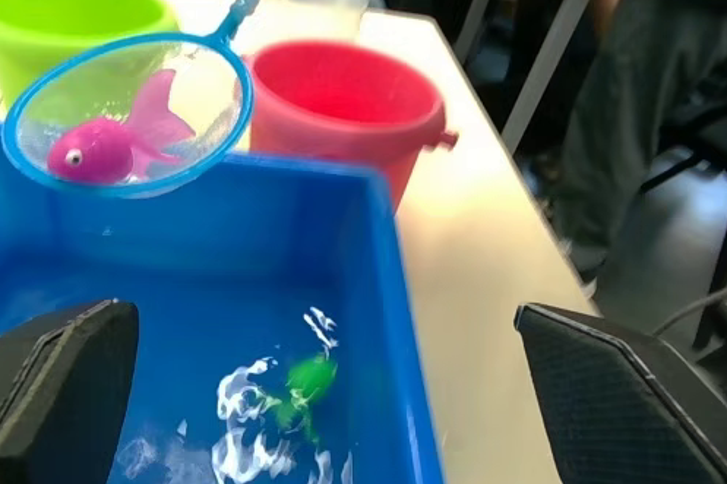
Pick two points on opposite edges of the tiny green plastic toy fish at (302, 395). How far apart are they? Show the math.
Actual size ≈ 2.9 cm
Edges: (294, 428), (312, 358)
Size in the image = √((312 − 294)² + (428 − 358)²) = 72 px
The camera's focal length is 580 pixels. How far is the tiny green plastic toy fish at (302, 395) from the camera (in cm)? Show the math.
Depth = focal length × actual size / size in the image = 580 × 2.9 / 72 = 23.4 cm
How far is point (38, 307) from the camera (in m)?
0.25
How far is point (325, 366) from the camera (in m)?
0.23
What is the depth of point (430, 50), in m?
0.62
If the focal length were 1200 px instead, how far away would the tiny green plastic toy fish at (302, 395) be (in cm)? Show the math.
Depth = focal length × actual size / size in the image = 1200 × 2.9 / 72 = 48.3 cm
